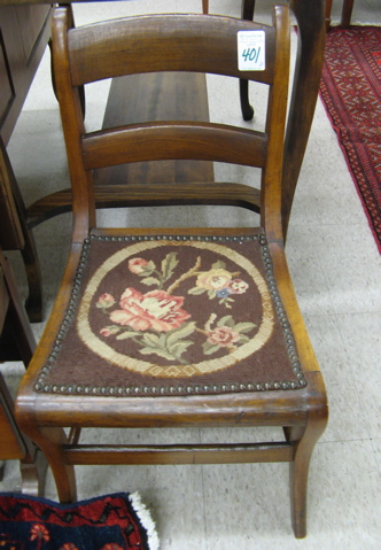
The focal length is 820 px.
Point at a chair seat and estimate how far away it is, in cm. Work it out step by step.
Pixel: (175, 319)
Endpoints: (60, 328), (285, 312)
Size in pixels = √((285 − 60)² + (328 − 312)²) = 226 px
Real size ≈ 37.6 cm
Depth = focal length × real size / size in pixels = 820 × 37.6 / 226 = 136.4 cm
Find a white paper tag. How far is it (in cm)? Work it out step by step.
Pixel: (251, 51)
Endpoints: (250, 31), (253, 70)
Size in pixels = √((253 − 250)² + (70 − 31)²) = 39 px
Real size ≈ 6.6 cm
Depth = focal length × real size / size in pixels = 820 × 6.6 / 39 = 138.8 cm
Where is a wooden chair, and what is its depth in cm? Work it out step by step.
Pixel: (173, 281)
Endpoints: (164, 15), (183, 461)
Size in pixels = √((183 − 164)² + (461 − 15)²) = 446 px
Real size ≈ 75.1 cm
Depth = focal length × real size / size in pixels = 820 × 75.1 / 446 = 138.1 cm
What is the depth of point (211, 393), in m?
1.263
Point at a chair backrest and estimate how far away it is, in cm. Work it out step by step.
Pixel: (170, 137)
Endpoints: (57, 88), (285, 107)
Size in pixels = √((285 − 57)² + (107 − 88)²) = 229 px
Real size ≈ 39.2 cm
Depth = focal length × real size / size in pixels = 820 × 39.2 / 229 = 140.4 cm
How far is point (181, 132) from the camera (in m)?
1.478
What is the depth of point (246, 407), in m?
1.255
